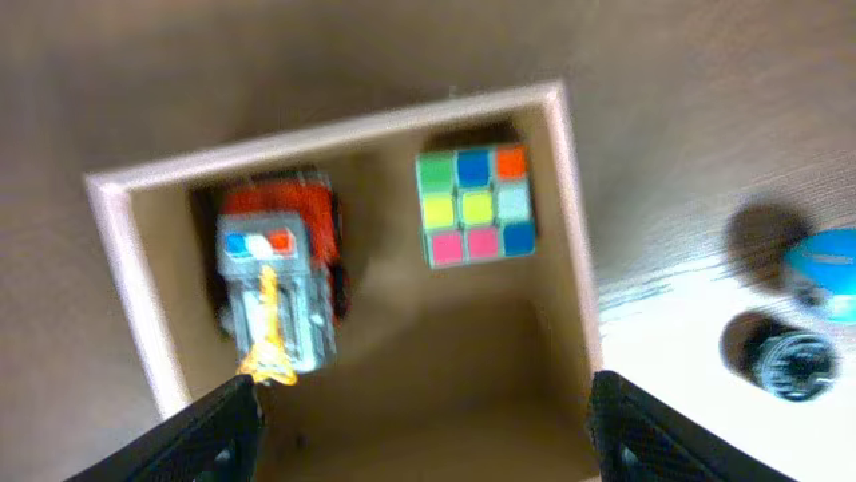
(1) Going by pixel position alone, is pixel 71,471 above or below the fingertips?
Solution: below
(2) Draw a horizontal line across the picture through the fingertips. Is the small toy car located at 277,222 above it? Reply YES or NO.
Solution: YES
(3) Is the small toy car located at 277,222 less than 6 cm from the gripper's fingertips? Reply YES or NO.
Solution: NO
